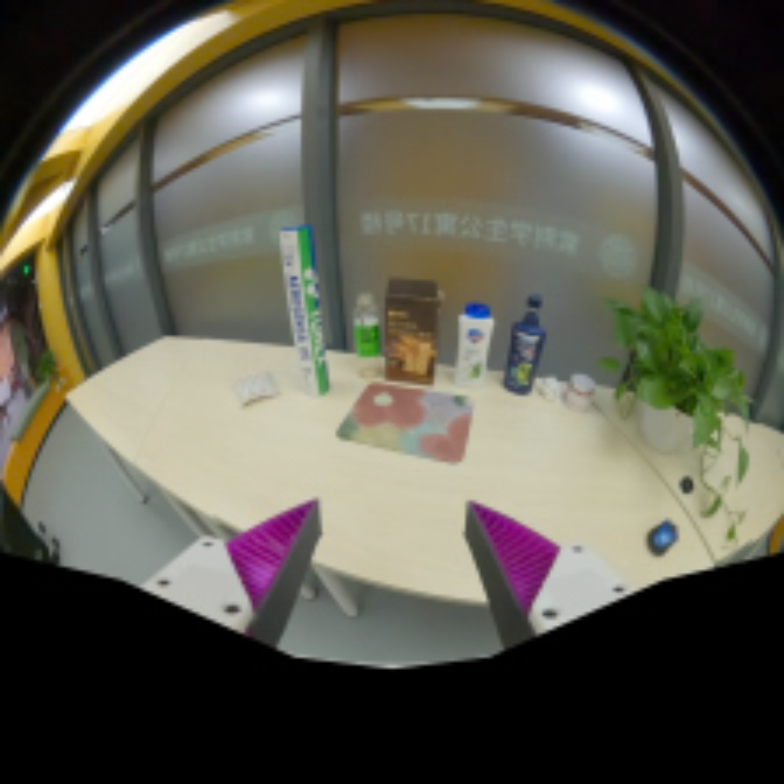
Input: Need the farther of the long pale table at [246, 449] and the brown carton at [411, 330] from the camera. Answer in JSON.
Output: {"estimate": "brown carton"}
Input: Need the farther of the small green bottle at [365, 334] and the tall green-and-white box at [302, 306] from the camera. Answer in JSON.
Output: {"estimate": "small green bottle"}
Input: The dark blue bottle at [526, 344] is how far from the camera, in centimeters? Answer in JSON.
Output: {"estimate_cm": 63.0}
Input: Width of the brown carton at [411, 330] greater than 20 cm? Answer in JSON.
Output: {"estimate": false}
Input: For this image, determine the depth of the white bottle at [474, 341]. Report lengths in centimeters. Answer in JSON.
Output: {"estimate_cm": 65.9}
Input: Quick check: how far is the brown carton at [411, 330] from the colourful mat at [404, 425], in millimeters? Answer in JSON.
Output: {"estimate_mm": 209}
